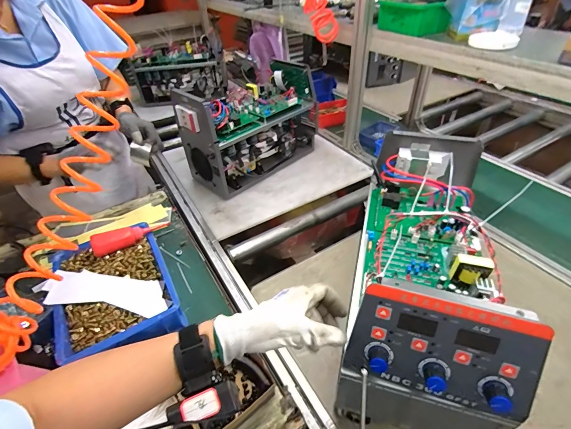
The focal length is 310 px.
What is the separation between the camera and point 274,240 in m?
0.88

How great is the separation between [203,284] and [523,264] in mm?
744

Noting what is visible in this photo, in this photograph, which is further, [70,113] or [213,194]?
[213,194]

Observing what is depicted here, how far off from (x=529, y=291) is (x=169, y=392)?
72.6 centimetres

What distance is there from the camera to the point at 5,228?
1.90 meters

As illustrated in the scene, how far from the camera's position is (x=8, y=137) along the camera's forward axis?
2.445ft

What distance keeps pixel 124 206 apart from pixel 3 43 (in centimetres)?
45.5

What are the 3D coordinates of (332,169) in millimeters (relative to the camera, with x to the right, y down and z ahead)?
(163, -156, 1073)

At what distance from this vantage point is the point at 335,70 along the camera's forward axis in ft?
6.32

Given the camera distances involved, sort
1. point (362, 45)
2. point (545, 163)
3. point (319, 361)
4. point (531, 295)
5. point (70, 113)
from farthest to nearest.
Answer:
point (545, 163), point (362, 45), point (70, 113), point (531, 295), point (319, 361)

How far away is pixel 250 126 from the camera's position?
93.5cm

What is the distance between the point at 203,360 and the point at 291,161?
905 mm

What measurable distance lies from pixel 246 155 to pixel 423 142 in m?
0.55

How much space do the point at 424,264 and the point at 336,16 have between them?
2.986 ft

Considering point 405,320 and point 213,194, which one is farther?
point 213,194

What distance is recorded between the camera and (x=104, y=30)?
2.977 feet

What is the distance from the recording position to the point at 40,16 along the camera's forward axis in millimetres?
690

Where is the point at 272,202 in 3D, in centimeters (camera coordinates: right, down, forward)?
(-4.0, -3.7, 94.5)

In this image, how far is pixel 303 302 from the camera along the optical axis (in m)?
0.37

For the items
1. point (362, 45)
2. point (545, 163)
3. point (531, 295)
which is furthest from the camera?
point (545, 163)

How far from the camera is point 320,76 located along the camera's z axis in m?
1.39

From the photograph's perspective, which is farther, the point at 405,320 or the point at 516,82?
the point at 516,82

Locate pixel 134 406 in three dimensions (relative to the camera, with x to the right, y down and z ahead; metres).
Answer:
(-0.152, 0.194, 0.312)
